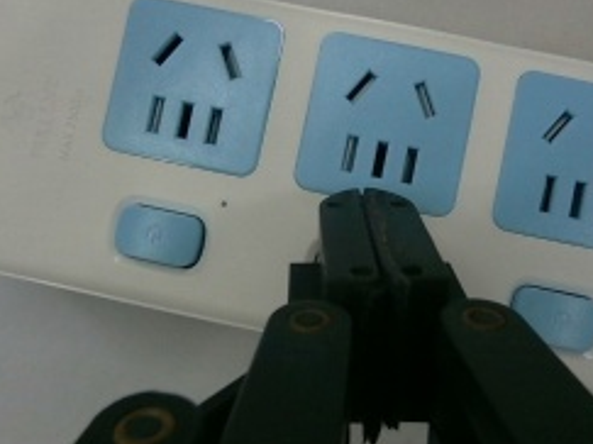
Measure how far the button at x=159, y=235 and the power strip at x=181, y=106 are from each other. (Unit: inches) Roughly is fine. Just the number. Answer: 1
